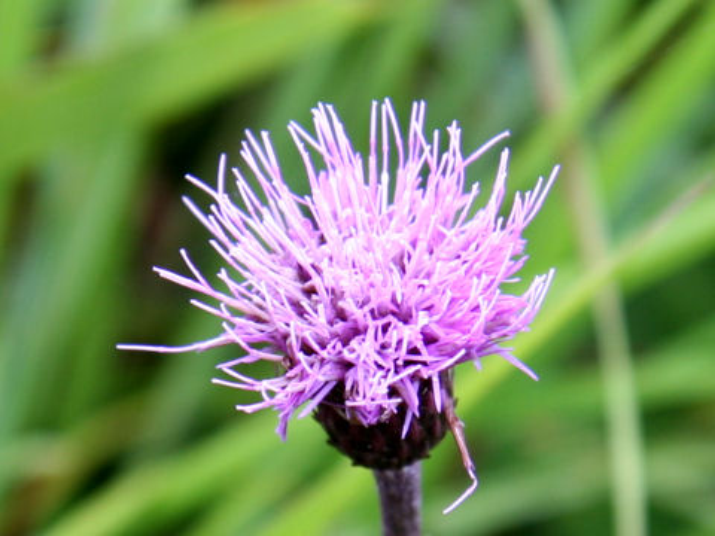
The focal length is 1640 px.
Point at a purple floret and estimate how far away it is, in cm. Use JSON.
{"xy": [362, 270], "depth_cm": 13.2}
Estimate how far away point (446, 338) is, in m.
0.128
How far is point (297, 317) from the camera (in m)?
0.130
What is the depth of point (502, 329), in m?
0.129
